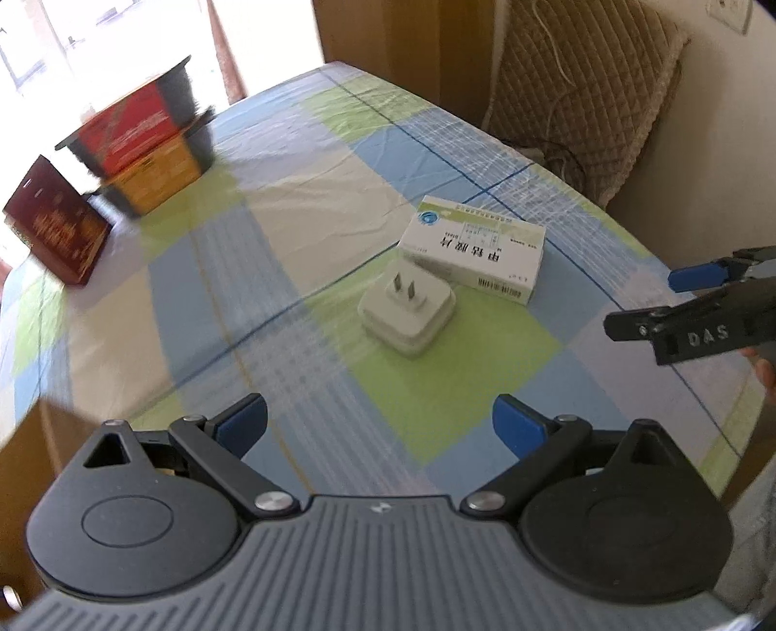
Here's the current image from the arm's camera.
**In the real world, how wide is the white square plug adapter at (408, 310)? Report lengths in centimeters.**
That'd be about 6.4 cm.

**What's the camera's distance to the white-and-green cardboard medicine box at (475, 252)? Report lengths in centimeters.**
It's roughly 28.7 cm from the lens.

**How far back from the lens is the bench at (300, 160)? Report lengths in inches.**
16.3 in from the camera.

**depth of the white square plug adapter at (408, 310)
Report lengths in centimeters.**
It's 26.3 cm away.

